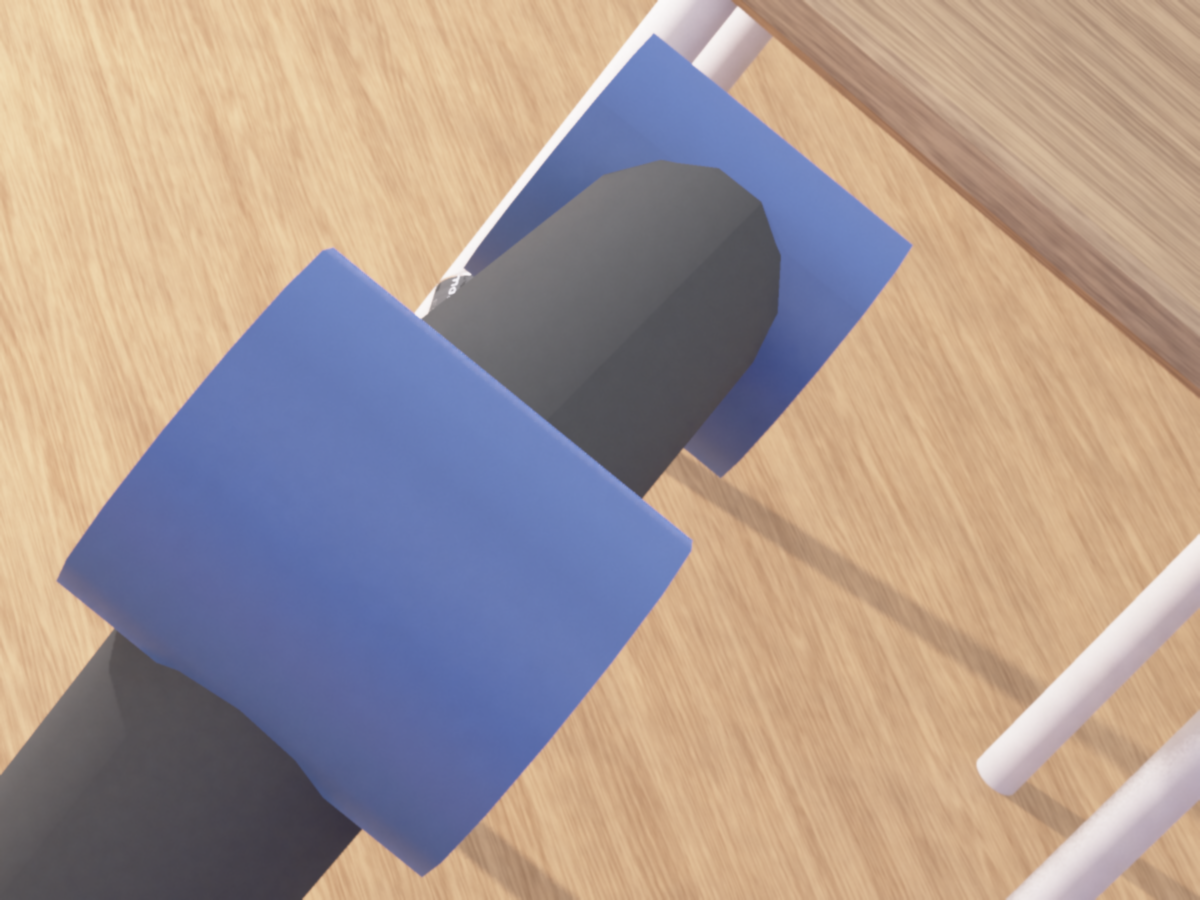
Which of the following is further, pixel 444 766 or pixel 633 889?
pixel 633 889

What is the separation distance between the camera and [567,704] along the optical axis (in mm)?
742

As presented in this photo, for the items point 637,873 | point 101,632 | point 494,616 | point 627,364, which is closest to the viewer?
point 494,616

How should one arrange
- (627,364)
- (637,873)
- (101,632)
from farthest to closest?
(637,873)
(101,632)
(627,364)

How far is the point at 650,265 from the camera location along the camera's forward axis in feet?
3.124

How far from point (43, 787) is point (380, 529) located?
4.51 inches

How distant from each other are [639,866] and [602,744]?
0.081 m

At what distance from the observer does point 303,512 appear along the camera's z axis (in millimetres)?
740

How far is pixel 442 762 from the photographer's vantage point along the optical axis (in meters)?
0.746

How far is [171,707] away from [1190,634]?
1.641 m

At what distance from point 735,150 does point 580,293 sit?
0.620ft

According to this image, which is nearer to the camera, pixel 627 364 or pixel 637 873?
pixel 627 364

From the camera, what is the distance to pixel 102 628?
171.0cm

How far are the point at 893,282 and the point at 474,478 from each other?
1717mm

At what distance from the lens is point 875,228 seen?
3.573ft

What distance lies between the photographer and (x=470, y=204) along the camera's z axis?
218.8 centimetres

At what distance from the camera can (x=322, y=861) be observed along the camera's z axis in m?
0.802

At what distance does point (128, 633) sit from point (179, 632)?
22mm

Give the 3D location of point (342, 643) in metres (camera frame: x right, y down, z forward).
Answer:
(-0.053, 0.039, 0.743)

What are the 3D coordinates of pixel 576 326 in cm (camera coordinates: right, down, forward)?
(-0.6, -3.0, 87.6)

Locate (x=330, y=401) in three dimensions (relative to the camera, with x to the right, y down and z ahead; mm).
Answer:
(-55, -10, 745)

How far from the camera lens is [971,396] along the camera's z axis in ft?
7.869
